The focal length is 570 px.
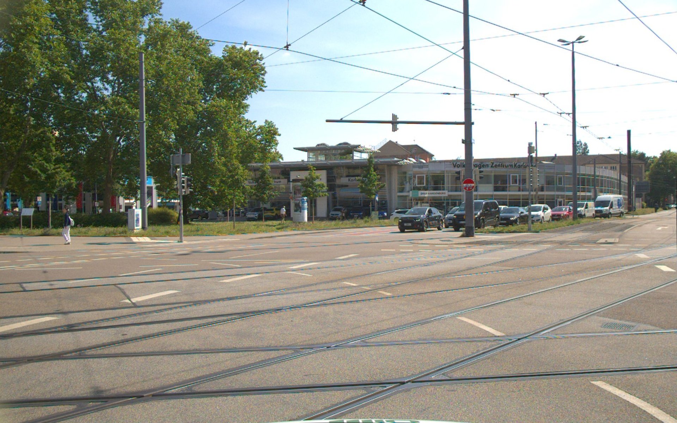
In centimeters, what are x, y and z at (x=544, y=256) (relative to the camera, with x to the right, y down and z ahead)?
(613, 143, 1742)

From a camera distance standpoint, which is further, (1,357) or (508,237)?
(508,237)

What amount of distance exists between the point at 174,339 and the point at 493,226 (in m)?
28.2

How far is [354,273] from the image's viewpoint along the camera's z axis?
13623 millimetres

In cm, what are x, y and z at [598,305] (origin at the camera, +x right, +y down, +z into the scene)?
(398, 146, 892)

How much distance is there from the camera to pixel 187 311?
8779mm

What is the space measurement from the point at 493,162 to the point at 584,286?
224ft

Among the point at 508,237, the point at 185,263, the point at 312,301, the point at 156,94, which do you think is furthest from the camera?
the point at 156,94

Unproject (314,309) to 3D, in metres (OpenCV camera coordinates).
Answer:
(-0.46, 1.51, 8.86)

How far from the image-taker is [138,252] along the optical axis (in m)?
21.9

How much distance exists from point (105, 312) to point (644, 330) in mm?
7747

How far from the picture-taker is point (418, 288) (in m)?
10.9

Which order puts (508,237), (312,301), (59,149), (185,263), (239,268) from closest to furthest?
1. (312,301)
2. (239,268)
3. (185,263)
4. (508,237)
5. (59,149)

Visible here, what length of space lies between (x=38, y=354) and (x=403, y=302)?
17.4 ft

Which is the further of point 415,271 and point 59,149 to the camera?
point 59,149

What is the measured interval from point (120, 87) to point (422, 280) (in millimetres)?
43025

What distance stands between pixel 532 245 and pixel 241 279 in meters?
13.3

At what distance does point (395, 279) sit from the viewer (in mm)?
12272

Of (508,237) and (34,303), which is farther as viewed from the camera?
(508,237)

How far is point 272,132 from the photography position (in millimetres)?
56536

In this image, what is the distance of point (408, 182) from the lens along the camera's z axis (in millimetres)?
78796

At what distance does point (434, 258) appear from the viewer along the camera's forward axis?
1710cm

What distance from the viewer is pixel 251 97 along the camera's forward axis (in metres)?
58.0
